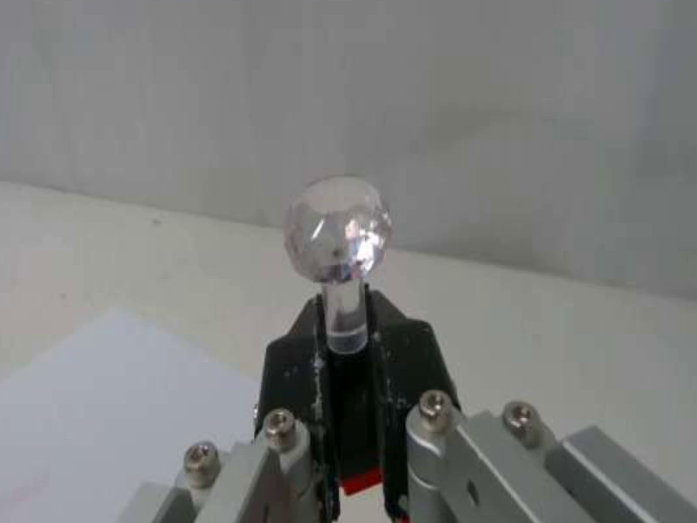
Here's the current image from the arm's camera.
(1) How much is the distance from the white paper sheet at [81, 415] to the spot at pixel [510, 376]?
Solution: 295 millimetres
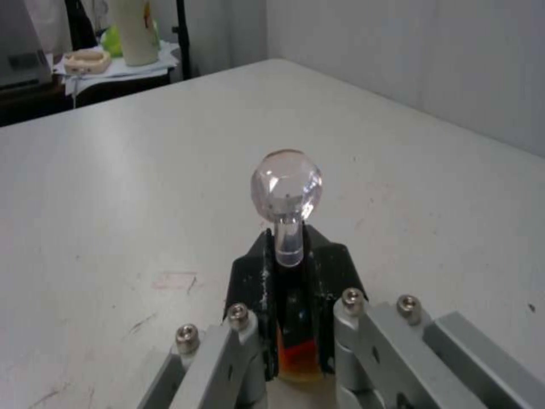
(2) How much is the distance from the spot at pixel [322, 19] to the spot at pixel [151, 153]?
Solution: 309 millimetres
